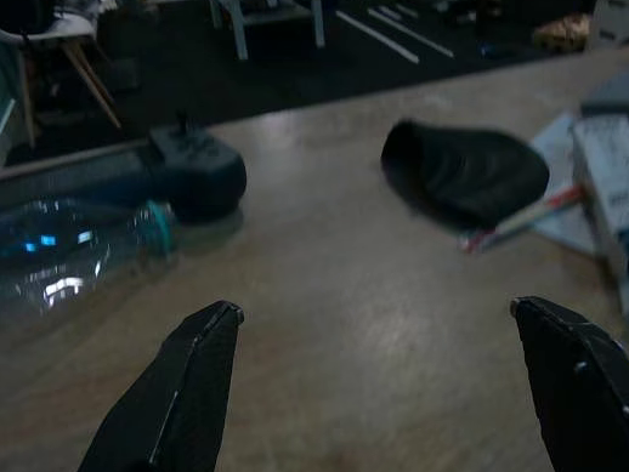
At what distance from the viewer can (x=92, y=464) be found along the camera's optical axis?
0.213 ft

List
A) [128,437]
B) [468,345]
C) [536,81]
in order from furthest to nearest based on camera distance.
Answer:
[536,81], [468,345], [128,437]

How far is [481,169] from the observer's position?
30.8 cm

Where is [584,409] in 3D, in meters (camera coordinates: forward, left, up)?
(0.074, -0.042, -0.027)

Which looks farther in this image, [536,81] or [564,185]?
[536,81]

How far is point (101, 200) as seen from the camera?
27.2 cm

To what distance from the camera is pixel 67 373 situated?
0.217 meters

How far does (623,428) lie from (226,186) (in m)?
0.253

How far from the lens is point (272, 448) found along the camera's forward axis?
0.588ft

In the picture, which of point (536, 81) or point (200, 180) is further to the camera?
point (536, 81)

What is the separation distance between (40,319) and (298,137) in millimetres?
217

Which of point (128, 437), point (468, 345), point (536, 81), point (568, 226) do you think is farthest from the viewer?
point (536, 81)

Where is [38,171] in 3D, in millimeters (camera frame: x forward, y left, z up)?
(320, 171, 40)

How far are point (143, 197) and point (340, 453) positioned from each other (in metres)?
0.179

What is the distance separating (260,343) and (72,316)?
0.096m

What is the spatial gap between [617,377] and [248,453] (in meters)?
0.141

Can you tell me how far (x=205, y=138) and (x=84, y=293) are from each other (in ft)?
0.385

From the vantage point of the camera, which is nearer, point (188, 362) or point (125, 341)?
point (188, 362)

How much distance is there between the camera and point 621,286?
0.747 ft

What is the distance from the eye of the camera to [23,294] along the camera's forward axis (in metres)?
0.247

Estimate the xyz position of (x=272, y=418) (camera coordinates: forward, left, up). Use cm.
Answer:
(18.9, 1.6, -7.0)

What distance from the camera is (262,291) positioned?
0.249m

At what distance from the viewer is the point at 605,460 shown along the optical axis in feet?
0.224
